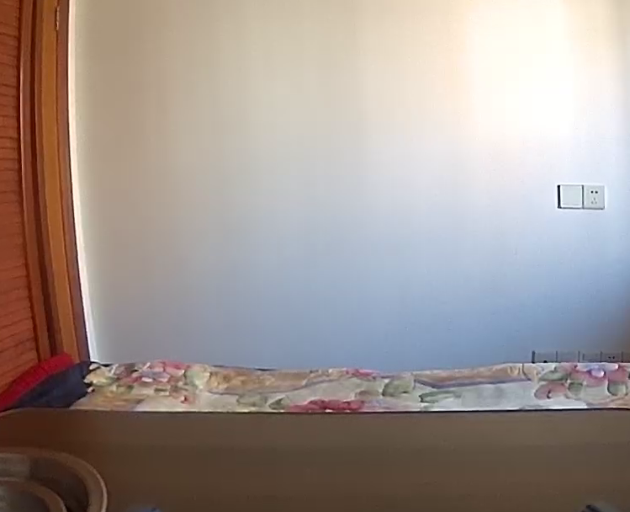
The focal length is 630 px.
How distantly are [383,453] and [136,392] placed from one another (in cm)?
104.6

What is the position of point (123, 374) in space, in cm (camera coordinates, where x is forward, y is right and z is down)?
(148.7, -48.3, 28.1)

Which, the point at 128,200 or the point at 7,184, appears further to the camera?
the point at 128,200

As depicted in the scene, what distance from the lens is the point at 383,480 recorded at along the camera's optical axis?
411 millimetres

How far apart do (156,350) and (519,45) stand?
175.6cm

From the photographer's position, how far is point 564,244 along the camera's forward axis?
79.85 inches

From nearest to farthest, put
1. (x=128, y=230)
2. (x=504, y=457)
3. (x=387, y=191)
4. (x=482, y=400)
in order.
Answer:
1. (x=504, y=457)
2. (x=482, y=400)
3. (x=387, y=191)
4. (x=128, y=230)

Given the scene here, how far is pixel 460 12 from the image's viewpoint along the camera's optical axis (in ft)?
6.639

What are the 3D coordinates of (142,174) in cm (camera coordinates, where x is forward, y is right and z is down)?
(231.8, -65.9, -32.4)

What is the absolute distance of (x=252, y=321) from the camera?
2.282 m

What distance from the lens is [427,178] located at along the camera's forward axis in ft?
6.917

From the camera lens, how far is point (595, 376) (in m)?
1.299

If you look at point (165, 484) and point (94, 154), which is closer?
point (165, 484)

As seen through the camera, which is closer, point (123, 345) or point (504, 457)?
point (504, 457)

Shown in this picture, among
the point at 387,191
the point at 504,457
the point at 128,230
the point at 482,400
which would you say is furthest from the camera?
the point at 128,230

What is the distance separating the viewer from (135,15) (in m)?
2.266

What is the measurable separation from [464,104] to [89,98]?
1.433m

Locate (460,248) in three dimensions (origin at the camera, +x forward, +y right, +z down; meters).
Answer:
(2.107, 0.497, -0.034)

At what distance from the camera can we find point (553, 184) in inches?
79.47

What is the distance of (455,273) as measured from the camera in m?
2.119

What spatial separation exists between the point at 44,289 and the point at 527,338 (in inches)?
61.98

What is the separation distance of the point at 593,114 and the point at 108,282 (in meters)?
1.913

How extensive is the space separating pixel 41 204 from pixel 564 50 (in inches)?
67.02
